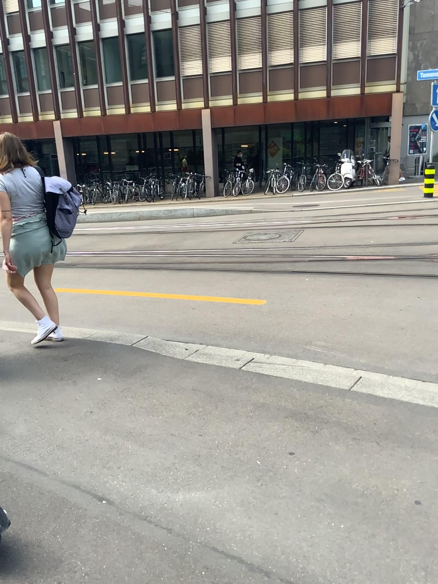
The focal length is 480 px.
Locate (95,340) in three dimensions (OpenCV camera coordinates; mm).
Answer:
(-1029, 458, 4074)

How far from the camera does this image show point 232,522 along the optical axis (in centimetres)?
193

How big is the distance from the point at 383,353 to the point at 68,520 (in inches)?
95.7

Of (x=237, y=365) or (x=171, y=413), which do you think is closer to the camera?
(x=171, y=413)

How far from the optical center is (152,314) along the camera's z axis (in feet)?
16.1

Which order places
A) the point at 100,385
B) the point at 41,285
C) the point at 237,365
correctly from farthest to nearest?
1. the point at 41,285
2. the point at 237,365
3. the point at 100,385

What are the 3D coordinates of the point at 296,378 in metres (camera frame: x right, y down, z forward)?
(0.52, 0.61, 3.19)

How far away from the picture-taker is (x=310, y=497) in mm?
2041

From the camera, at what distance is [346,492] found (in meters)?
2.06

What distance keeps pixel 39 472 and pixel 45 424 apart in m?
0.45

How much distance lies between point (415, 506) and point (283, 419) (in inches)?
33.6

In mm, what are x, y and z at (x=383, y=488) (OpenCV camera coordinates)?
(708, 868, 2072)

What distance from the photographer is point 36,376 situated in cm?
340

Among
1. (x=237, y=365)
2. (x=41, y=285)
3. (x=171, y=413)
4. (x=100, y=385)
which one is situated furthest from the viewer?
(x=41, y=285)

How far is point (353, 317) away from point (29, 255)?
2.78 metres

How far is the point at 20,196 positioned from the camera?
3.66 m

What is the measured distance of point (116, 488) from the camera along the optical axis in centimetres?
217

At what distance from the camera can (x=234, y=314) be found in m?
4.66

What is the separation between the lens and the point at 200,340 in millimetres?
4039

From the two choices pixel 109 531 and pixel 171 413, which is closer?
pixel 109 531

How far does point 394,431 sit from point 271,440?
0.64m

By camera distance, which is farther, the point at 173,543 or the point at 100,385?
the point at 100,385

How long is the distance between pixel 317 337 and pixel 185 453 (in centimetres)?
187
